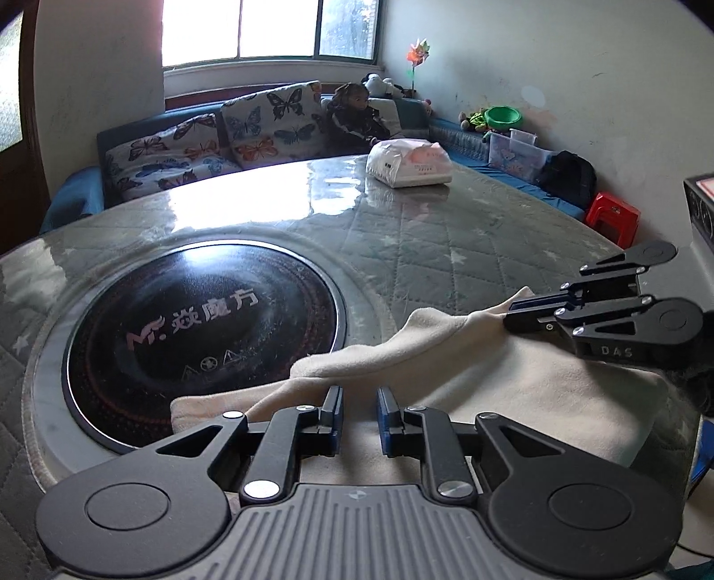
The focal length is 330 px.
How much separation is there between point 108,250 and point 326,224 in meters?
0.263

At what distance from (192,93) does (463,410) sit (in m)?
2.324

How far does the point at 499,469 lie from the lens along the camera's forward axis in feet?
0.225

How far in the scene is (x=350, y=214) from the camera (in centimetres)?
38.4

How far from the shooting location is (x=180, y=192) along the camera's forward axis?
1.419 feet

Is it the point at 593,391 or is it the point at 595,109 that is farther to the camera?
the point at 595,109

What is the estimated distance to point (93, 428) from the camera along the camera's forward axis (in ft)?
0.489

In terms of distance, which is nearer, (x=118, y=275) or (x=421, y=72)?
(x=118, y=275)

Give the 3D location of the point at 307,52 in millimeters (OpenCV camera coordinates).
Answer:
(-441, -2275, 2192)

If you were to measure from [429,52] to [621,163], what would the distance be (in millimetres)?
1780

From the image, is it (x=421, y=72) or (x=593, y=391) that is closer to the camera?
(x=593, y=391)

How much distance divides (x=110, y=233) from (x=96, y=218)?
94 millimetres

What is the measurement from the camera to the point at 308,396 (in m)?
0.157

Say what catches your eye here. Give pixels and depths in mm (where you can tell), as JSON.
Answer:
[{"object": "cream garment", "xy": [512, 393], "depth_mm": 173}, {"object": "green bowl", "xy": [503, 116], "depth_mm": 1835}, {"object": "sofa", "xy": [187, 147], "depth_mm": 1350}, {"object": "black induction cooktop", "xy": [201, 330], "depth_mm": 225}, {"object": "clear plastic bin", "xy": [517, 149]}]

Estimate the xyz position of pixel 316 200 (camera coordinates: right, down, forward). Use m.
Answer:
(-0.055, -0.149, 0.414)

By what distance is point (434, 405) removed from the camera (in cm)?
17.1

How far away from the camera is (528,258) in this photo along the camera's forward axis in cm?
34.0

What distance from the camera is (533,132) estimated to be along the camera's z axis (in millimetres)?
1787
